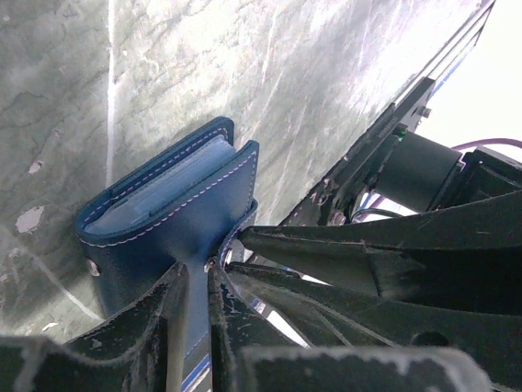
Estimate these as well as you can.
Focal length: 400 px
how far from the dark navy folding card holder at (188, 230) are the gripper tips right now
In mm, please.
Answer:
18 millimetres
